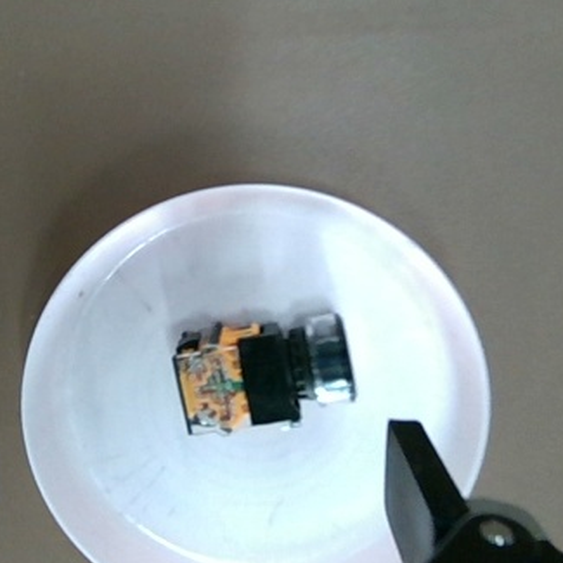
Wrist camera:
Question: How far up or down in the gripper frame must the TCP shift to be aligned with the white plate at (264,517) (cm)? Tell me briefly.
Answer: Target offset 9.4 cm down.

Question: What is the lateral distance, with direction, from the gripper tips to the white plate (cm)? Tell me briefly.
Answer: For the white plate: 2.2 cm to the right.

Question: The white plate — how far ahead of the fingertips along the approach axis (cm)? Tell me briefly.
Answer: Around 11.3 cm to go.

